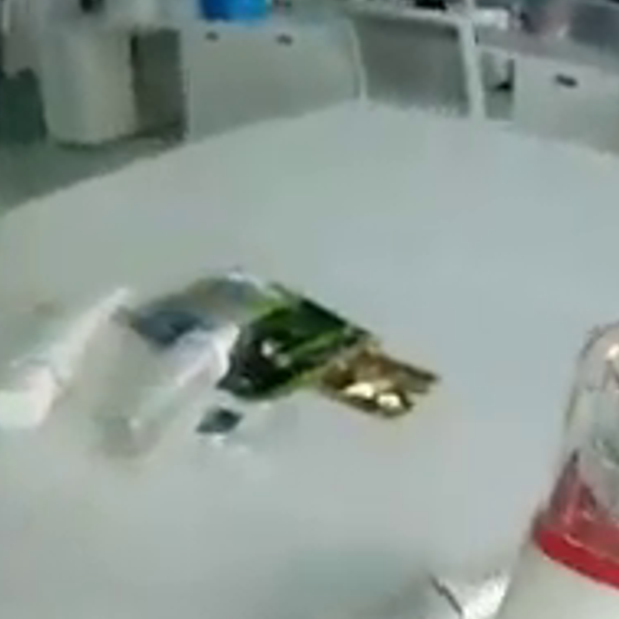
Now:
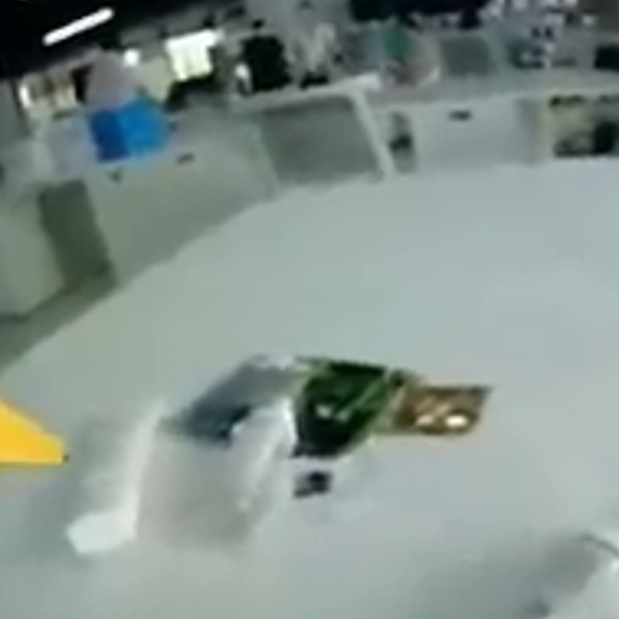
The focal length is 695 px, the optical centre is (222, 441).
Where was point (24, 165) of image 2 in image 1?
[126, 2]
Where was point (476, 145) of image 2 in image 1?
[573, 115]
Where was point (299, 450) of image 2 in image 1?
[225, 382]
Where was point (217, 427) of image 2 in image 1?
[166, 332]
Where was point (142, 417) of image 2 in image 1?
[97, 303]
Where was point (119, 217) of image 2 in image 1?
[205, 76]
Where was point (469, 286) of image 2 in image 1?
[480, 262]
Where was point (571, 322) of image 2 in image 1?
[561, 336]
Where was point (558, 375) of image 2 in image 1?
[518, 388]
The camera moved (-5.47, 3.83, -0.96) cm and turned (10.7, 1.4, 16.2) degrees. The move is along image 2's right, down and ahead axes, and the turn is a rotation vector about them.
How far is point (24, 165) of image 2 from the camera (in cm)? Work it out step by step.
Same point in image 1: (126, 2)
Lens distortion: too large to triangulate
Depth by eye ≈ 334.1 cm
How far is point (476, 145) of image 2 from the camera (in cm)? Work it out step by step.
Same point in image 1: (573, 115)
Lens distortion: too large to triangulate
Depth by eye ≈ 217.2 cm
